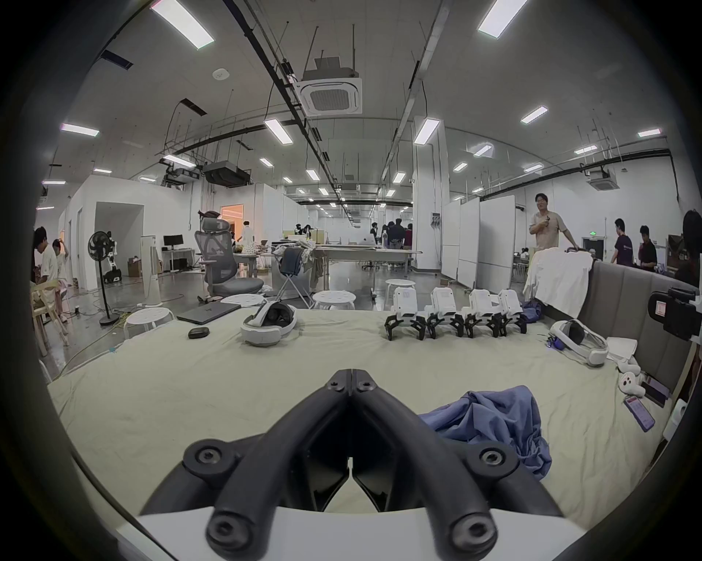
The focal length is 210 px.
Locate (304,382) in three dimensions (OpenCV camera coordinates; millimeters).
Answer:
(-120, 256, 474)

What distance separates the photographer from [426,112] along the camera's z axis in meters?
4.43

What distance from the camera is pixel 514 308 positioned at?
723 mm

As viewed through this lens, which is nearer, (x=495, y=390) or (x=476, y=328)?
(x=495, y=390)

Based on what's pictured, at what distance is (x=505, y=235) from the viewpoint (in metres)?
2.84

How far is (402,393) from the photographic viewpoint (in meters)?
0.44

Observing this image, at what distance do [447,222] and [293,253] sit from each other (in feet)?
14.56

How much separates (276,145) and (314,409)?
7911 millimetres

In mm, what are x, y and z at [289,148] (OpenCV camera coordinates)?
(-2168, -4616, 6055)

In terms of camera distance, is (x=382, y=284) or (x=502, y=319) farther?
(x=382, y=284)

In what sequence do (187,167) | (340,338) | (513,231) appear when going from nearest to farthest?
1. (340,338)
2. (513,231)
3. (187,167)

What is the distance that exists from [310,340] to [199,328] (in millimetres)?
478

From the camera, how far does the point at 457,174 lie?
632.2 centimetres

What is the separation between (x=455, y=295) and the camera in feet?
11.10

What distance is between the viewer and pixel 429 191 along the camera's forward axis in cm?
561.8

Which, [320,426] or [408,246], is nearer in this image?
[320,426]

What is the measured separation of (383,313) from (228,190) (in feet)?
25.93

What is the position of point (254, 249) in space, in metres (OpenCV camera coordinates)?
(-1.221, -0.392, 2.407)

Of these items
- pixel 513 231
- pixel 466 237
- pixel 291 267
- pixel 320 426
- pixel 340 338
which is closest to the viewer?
pixel 320 426

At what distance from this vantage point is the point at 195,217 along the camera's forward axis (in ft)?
19.10

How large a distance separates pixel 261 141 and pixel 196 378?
772.3cm

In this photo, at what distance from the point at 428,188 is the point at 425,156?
3.565ft

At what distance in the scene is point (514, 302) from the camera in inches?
29.13
